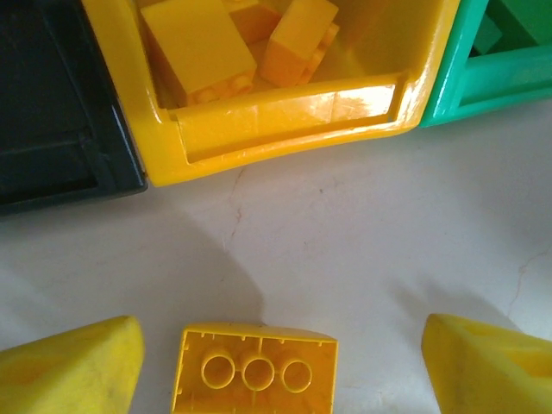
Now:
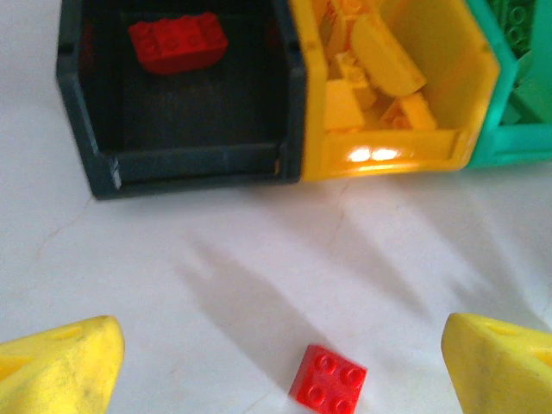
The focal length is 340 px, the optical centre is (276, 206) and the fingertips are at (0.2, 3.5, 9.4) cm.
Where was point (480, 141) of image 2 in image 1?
[439, 86]
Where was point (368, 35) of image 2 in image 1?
out of view
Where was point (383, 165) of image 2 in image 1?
[286, 140]
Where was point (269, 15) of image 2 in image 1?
out of view
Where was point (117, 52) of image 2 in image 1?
out of view
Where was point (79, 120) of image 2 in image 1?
out of view
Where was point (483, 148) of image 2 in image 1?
[444, 96]
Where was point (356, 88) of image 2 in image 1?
[233, 12]
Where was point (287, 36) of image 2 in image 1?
out of view
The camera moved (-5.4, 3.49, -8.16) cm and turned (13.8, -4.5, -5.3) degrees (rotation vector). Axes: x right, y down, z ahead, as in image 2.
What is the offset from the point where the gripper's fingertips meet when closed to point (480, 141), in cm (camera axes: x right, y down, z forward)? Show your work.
In image 1: (439, 86)
Lens distortion: small
Without the rotation = (439, 86) rotated by (-13.8, 4.5, 5.3) degrees = (471, 186)
Parallax in y = 186 - 141 = 45 px
Pixels from centre = 186 - 206 = -20 px
Depth = (focal length · move down - pixels from centre · move ahead) / parallax = (340 · 3.49 - (-20) · (-8.16)) / 45 = (1186.6 - 163.2) / 45 = 1023.4 / 45 = 22.7 cm
Right of the camera ≈ 13.8 cm
Down from the camera ≈ -4.4 cm
Offset = (right, down, depth) - fingertips = (13.8, -4.4, 22.7) - (0.2, 3.5, 9.4) = (13.6, -7.9, 13.3) cm
Would the fingertips close on that exact spot? no
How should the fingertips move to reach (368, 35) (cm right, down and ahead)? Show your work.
In image 1: out of view, so can't triangulate
Estimated depth ≈ 23.3 cm
Right of the camera = (x - centre x) · depth / focal length = (368 - 276) · 23.3 / 340 = 6.3 cm
Down from the camera = (y - centre y) · depth / focal length = (35 - 206) · 23.3 / 340 = -11.7 cm
Offset = (right, down, depth) - fingertips = (6.3, -11.7, 23.3) - (0.2, 3.5, 9.4) = (6.1, -15.2, 13.9) cm
Would the fingertips close on that exact spot? no
